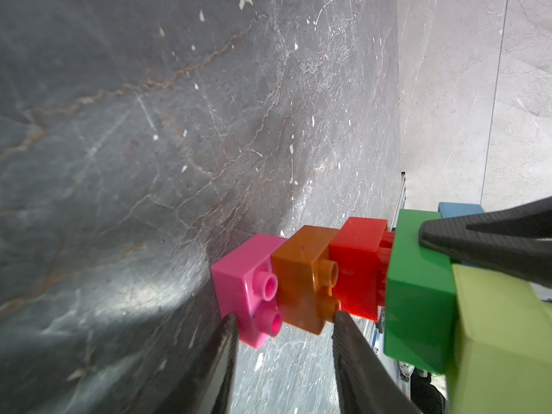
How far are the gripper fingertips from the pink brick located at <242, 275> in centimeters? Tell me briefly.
3.3cm, roughly.
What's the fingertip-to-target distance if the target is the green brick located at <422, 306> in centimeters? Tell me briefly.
About 5.3cm.
